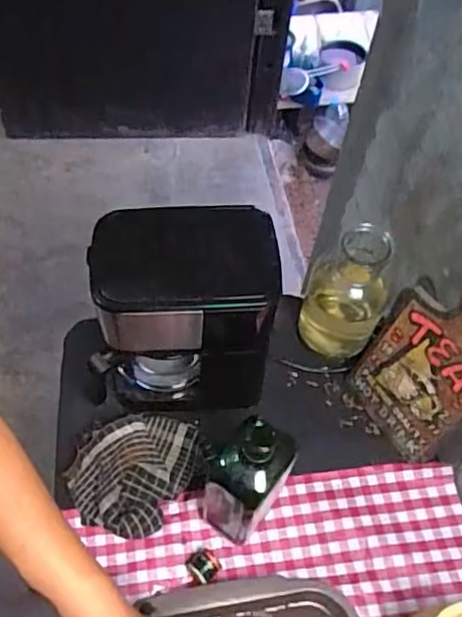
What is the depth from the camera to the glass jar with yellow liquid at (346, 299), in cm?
80.8
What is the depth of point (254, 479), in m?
0.621
